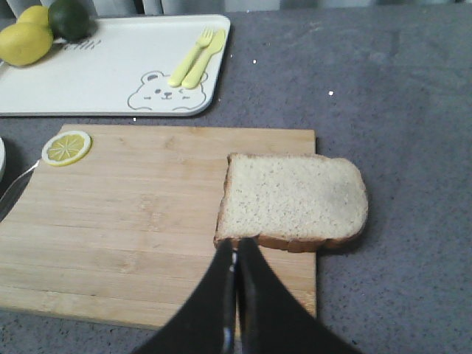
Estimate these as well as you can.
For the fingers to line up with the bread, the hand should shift 0.059 metres to the right.
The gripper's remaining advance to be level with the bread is 0.213 metres.
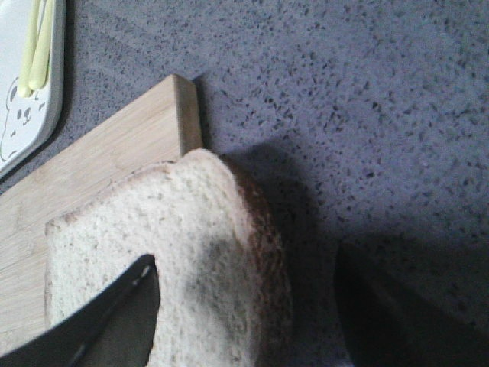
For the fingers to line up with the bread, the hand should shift 0.022 metres to the left.
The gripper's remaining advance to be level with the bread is 0.031 metres.
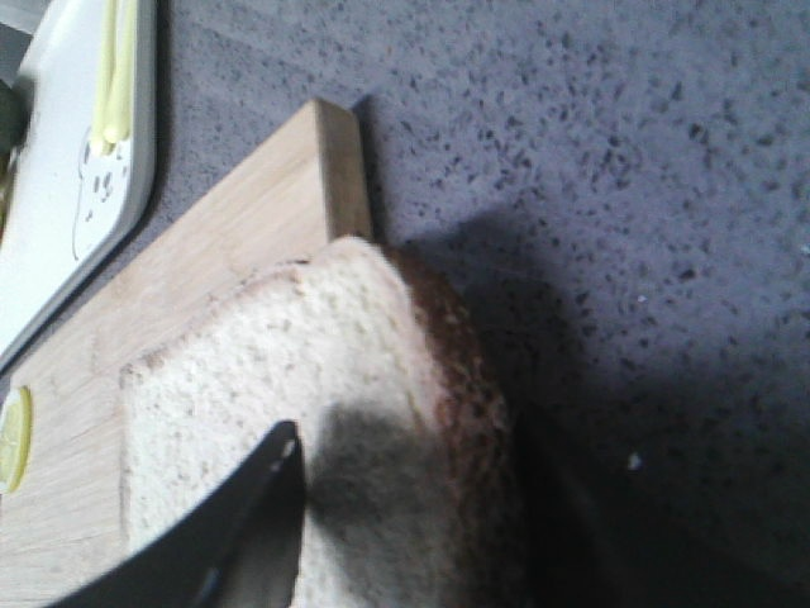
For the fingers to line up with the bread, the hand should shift 0.013 metres to the left.
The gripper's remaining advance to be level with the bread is 0.015 metres.
